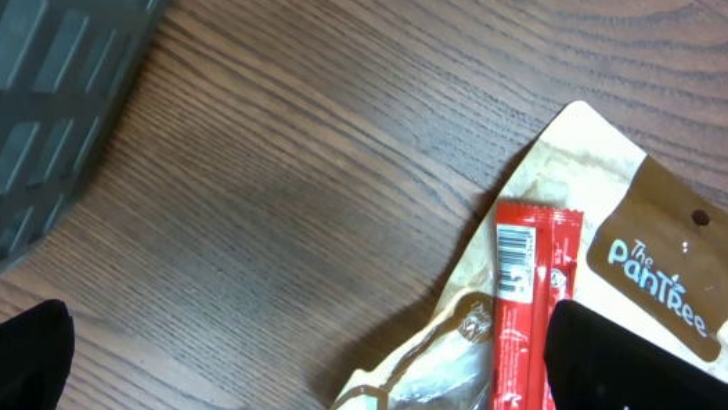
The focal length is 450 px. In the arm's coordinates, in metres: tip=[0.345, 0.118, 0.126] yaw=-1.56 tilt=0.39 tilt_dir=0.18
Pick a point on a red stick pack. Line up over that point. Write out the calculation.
Red stick pack: at (539, 230)
Spot straight below the gripper: (318, 216)
Offset right in the picture ~ 0.096 m
Offset up in the picture ~ 0.001 m
Picture right, in the arm's axes = (cos(yaw), sin(yaw)) = (cos(-1.56), sin(-1.56)) = (0.011, -1.000)
Picture up, in the arm's axes = (-sin(yaw), cos(yaw)) = (1.000, 0.011)
Move = offset right * picture right + offset up * picture up = 0.096 * (0.011, -1.000) + 0.001 * (1.000, 0.011) = (0.002, -0.096) m
Target = tip + move = (0.345, 0.118) + (0.002, -0.096) = (0.347, 0.022) m
Length of the move = sqrt(0.002**2 + (-0.096)**2) = 0.096 m
Lined up to begin with (within 0.02 m)? 0.096 >= 0.02, so no
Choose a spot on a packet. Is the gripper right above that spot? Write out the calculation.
Packet: at (658, 279)
Spot straight below the gripper: (318, 216)
Offset right in the picture ~ 0.151 m
Offset up in the picture ~ -0.021 m
Picture right, in the arm's axes = (cos(yaw), sin(yaw)) = (cos(-1.56), sin(-1.56)) = (0.011, -1.000)
Picture up, in the arm's axes = (-sin(yaw), cos(yaw)) = (1.000, 0.011)
Move = offset right * picture right + offset up * picture up = 0.151 * (0.011, -1.000) + (-0.021) * (1.000, 0.011) = (-0.019, -0.151) m
Target = tip + move = (0.345, 0.118) + (-0.019, -0.151) = (0.326, -0.033) m
Length of the move = sqrt((-0.019)**2 + (-0.151)**2) = 0.152 m
Lined up (within 0.02 m)? 0.152 >= 0.02, so no
